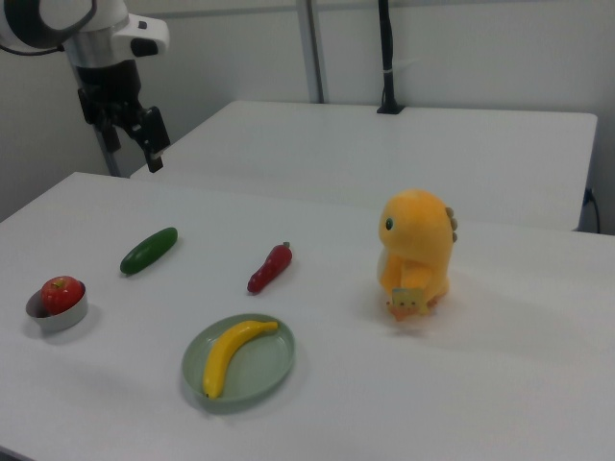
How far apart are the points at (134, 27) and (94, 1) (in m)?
0.073
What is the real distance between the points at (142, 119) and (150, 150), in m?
0.056
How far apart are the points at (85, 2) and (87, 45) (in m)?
0.073
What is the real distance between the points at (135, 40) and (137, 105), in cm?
9.7
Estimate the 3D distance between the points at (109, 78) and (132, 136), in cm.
9.0
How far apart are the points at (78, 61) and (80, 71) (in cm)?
2.4
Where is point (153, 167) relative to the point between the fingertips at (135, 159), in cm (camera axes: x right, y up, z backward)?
3.6, -1.5, 3.3
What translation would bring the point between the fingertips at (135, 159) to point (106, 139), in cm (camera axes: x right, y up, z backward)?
-4.2, 3.0, 0.3
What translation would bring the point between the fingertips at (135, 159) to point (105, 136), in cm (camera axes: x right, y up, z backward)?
-4.3, 3.4, 0.7
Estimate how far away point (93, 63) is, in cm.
72.8
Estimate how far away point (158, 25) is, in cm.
75.6
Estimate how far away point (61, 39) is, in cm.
65.1
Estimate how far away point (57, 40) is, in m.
0.646
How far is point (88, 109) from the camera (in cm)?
84.8
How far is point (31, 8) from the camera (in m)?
0.599
